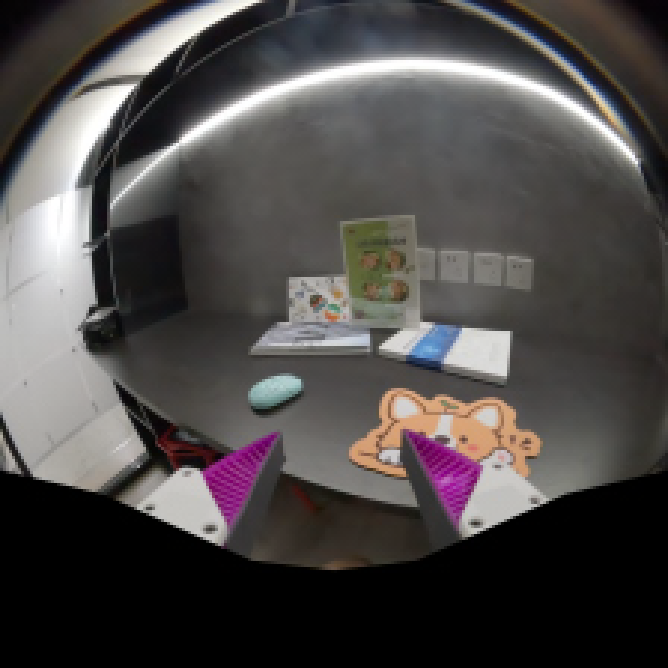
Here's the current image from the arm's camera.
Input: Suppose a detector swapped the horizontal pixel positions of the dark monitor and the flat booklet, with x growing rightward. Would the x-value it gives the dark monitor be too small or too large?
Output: Too large
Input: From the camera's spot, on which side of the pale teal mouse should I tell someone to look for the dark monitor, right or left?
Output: Left
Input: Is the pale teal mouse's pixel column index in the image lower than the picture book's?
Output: Yes
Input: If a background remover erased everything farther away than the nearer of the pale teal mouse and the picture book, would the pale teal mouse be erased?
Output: No
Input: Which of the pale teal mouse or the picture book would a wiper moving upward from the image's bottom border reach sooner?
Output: The pale teal mouse
